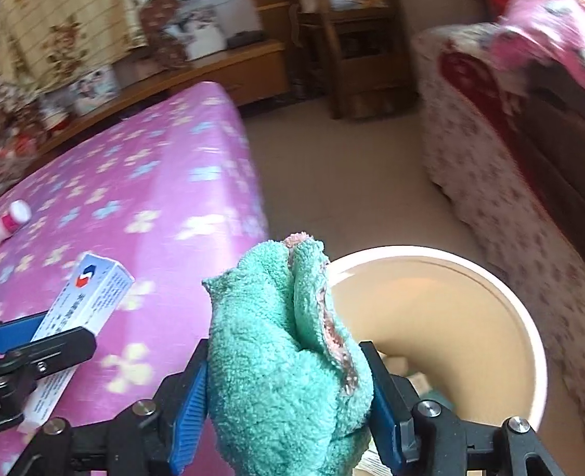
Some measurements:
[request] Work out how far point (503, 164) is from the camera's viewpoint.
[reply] 50.2 centimetres
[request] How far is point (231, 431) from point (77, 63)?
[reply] 184.7 centimetres
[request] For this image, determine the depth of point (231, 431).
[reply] 7.8 centimetres
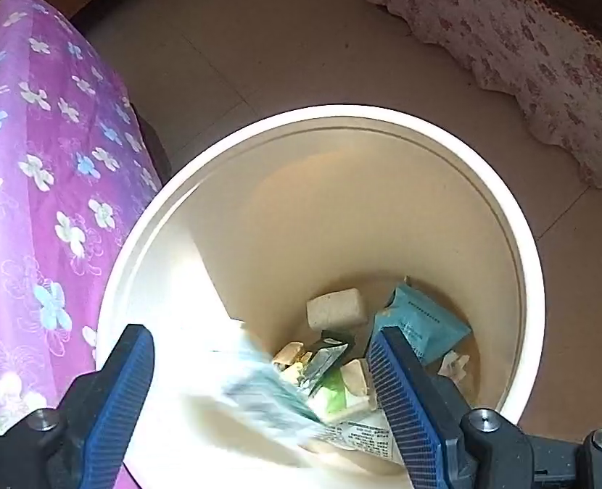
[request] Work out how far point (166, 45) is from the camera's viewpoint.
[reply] 110.8 centimetres
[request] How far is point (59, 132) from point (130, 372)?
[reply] 38.6 centimetres
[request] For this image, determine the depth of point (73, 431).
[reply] 7.2 centimetres
